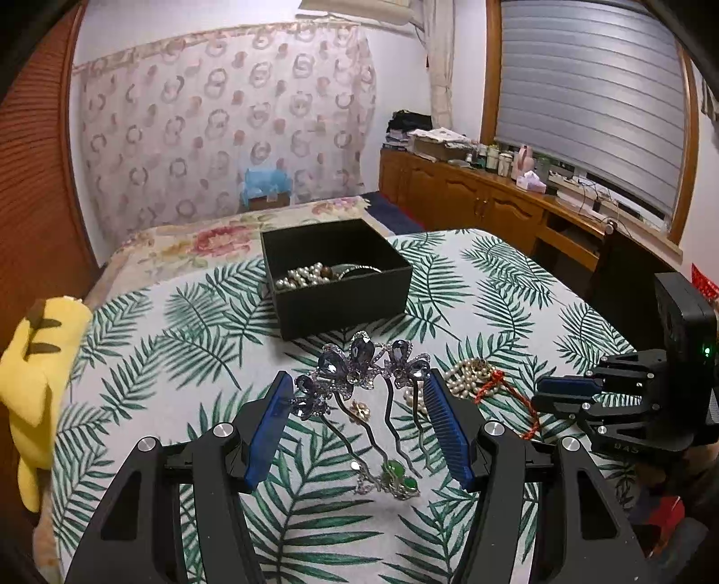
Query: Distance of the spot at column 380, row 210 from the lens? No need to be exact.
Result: 136 cm
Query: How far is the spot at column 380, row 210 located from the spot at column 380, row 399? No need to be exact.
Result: 129 cm
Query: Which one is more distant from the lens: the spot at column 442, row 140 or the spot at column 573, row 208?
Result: the spot at column 442, row 140
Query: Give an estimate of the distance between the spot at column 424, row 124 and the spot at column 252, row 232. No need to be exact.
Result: 164 cm
